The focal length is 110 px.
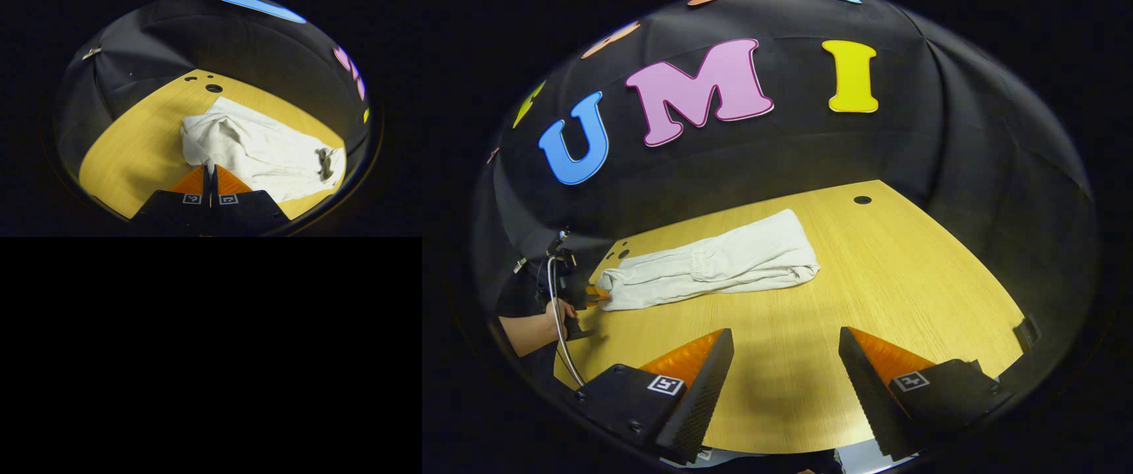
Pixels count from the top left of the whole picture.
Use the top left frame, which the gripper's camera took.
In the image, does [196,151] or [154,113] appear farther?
[154,113]

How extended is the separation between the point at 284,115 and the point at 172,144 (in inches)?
12.75

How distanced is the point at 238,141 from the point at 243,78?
291 mm

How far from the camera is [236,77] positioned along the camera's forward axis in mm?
363

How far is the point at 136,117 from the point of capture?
0.188 meters

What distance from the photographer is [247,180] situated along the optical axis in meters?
0.128

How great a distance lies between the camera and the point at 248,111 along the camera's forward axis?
25.4 centimetres

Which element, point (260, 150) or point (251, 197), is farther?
point (260, 150)

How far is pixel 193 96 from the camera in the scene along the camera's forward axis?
0.267m

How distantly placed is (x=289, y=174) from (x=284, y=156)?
0.164 ft

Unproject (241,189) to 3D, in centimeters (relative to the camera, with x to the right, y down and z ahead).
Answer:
(2.8, 7.2, 7.4)

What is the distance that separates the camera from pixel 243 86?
355 mm

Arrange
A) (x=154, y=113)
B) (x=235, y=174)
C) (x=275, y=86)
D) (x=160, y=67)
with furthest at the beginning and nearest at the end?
(x=160, y=67) > (x=275, y=86) > (x=154, y=113) > (x=235, y=174)

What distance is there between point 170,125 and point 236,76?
0.313m

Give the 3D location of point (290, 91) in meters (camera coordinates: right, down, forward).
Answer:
(0.293, -0.120, 0.289)

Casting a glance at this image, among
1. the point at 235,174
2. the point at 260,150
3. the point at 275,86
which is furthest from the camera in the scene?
the point at 275,86

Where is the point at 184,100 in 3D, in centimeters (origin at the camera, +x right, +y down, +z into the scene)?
(-6.5, -5.4, 25.0)

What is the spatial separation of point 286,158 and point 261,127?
0.102 meters

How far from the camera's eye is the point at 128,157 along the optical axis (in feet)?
0.417

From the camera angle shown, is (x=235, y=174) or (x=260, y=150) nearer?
(x=235, y=174)

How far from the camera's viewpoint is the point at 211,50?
0.289 m

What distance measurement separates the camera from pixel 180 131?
18.6cm

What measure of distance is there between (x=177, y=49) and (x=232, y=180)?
472 millimetres
